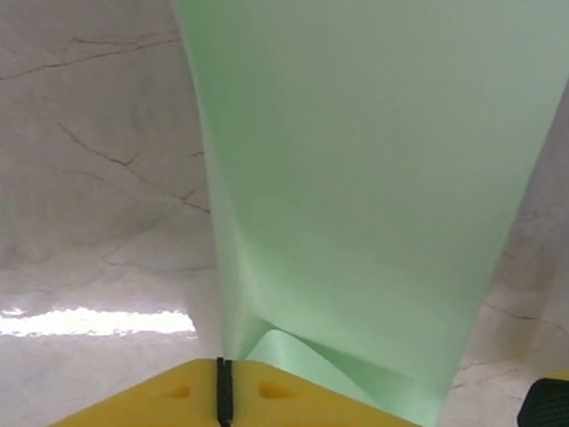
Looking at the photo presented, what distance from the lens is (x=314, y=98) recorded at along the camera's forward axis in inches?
5.00

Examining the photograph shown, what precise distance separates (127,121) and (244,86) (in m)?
0.026

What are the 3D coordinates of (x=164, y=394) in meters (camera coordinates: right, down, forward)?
(-0.016, 0.024, 0.078)

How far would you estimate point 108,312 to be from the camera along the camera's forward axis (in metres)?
0.126

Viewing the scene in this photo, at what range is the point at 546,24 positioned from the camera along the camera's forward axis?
141mm

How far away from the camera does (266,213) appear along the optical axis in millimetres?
132

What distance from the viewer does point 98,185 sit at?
0.384ft

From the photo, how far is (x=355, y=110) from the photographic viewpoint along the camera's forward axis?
131 mm

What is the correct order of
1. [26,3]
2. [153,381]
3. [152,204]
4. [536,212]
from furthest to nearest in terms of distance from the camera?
[536,212] → [152,204] → [26,3] → [153,381]

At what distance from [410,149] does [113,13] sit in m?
0.075

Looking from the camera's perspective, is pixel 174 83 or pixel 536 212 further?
pixel 536 212

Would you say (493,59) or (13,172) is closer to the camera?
(13,172)

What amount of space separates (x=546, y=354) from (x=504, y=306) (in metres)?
0.024

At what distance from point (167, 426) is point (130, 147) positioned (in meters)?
0.064

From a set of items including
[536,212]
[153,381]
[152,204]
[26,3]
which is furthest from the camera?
[536,212]

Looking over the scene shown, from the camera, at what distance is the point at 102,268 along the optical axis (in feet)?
0.403

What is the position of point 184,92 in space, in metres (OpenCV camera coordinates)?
(-0.021, -0.025, 0.117)

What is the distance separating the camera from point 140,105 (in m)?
0.115

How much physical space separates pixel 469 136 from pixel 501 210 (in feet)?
0.077

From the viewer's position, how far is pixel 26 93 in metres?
0.107

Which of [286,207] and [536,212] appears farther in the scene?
[536,212]

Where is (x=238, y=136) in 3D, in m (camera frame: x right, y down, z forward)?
(-0.010, -0.017, 0.125)

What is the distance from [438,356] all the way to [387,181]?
2.15 inches
